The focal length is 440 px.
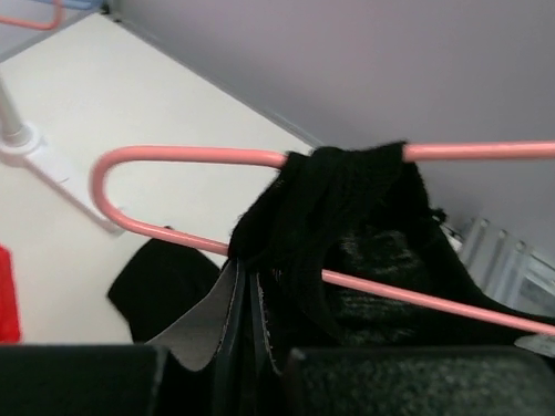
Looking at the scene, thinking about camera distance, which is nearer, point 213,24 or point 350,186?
point 350,186

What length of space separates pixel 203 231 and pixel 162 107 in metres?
0.222

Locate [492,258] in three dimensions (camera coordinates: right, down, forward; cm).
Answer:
(30.6, 7.2, 63.2)

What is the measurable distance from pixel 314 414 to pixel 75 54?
76.1cm

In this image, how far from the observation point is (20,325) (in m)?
0.440

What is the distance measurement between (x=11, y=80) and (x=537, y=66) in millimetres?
689

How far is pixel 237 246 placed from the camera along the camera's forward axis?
0.455ft

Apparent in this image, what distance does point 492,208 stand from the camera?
0.650 m

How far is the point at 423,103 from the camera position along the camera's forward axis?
59.7cm

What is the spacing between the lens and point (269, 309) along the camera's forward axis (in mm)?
99

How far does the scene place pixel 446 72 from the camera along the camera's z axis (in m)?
0.554

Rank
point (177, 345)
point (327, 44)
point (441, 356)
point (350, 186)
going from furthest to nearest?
point (327, 44), point (350, 186), point (177, 345), point (441, 356)

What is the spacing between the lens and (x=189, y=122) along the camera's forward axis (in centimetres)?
64.8

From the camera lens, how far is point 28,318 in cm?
44.6

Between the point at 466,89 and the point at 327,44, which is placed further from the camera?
the point at 327,44

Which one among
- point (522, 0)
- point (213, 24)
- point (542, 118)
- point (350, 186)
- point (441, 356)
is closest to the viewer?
point (441, 356)

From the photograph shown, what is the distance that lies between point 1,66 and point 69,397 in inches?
29.56

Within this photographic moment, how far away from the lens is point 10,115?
0.498m

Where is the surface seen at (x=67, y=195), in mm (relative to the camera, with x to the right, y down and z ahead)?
(-261, -16, 524)

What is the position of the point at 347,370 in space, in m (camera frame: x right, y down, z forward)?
(0.005, 0.013, 0.033)

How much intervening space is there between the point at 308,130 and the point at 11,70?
46.6cm

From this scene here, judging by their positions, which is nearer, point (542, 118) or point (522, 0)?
point (522, 0)
